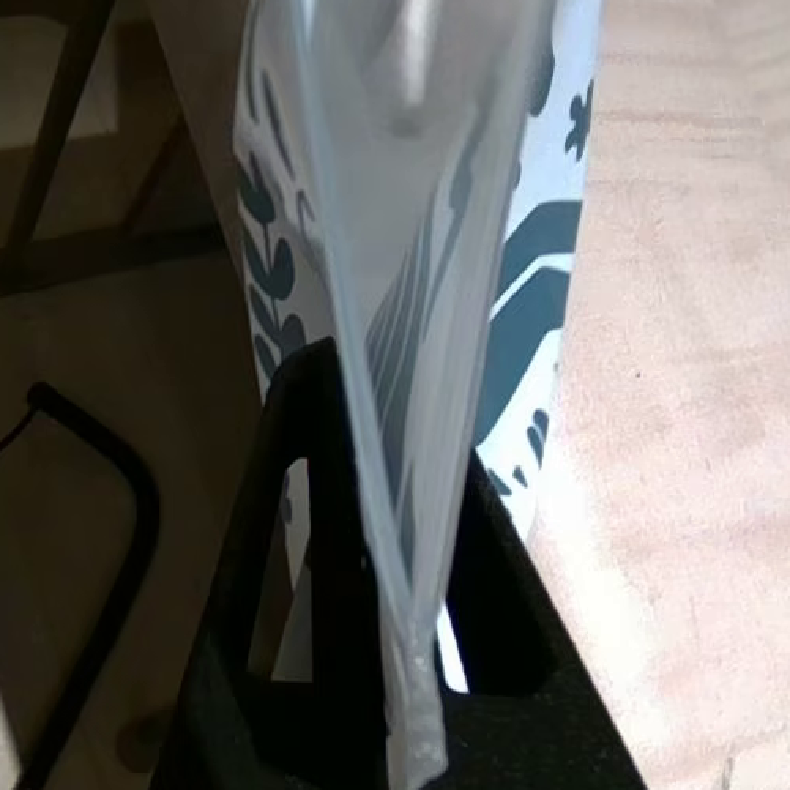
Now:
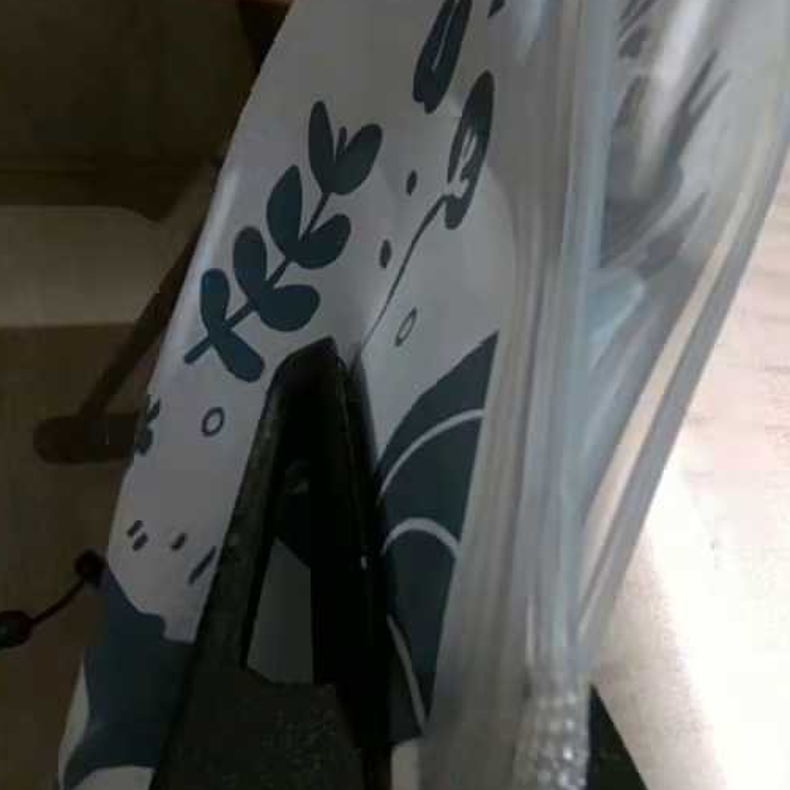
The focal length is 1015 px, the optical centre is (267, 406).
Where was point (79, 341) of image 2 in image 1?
[3, 164]
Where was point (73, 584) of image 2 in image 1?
[23, 416]
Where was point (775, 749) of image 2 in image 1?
[589, 535]
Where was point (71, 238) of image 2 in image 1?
out of view
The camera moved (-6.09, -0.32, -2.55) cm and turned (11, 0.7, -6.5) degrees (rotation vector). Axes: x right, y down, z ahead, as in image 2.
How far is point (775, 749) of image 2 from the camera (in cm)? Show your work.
In image 1: (589, 535)
Lens distortion: small
Corrected for the turn = (589, 535) rotated by (-11, -0.7, 6.5) degrees = (562, 777)
Disparity in x = 562 - 775 = -213 px
Pixels from centre = 562 - 267 = 295 px
Depth = (focal length * move right - pixels from centre * move ahead) / disparity = (1015 * (-6.09) - 295 * (-2.55)) / (-213) = (-6181.35 - (-752.25)) / (-213) = -5429.1 / (-213) = 25.5 cm
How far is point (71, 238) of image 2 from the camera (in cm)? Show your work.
In image 1: out of view, so can't triangulate
Depth ~ 113.7 cm
